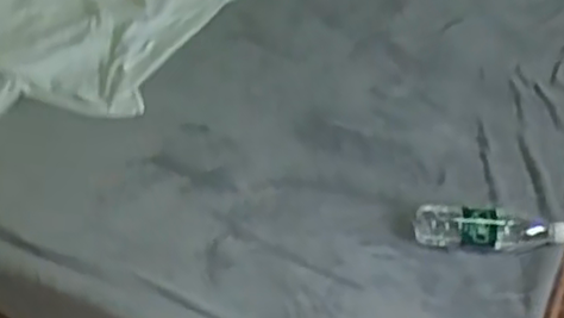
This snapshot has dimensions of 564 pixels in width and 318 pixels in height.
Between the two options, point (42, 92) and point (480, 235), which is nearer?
point (480, 235)

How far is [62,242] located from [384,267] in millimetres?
503

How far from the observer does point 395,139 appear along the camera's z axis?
1507 mm

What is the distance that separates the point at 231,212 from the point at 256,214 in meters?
0.041

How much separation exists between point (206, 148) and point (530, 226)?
1.825 ft

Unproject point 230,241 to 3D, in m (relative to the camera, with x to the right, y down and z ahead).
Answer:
(-0.082, 0.130, 1.308)

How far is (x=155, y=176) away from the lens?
139.2cm

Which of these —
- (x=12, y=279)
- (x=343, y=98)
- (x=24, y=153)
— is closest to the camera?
(x=12, y=279)

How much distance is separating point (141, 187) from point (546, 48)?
2.953ft

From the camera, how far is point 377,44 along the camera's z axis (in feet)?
5.431

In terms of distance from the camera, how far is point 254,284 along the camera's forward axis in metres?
1.258

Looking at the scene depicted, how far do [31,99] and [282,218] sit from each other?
0.512 metres

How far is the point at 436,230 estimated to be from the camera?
1338 millimetres

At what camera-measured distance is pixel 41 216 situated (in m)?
1.335

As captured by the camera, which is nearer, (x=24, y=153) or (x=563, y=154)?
(x=24, y=153)

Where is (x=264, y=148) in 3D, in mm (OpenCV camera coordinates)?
(-31, -19, 1460)

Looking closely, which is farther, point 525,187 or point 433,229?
point 525,187

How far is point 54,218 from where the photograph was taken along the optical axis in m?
1.329

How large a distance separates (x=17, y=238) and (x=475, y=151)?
0.811m

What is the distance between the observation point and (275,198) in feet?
4.527

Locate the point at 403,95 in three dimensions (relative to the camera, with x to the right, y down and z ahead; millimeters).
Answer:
(230, -119, 1572)

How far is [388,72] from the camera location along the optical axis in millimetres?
1601

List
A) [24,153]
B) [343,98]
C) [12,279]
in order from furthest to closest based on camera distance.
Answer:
[343,98], [24,153], [12,279]
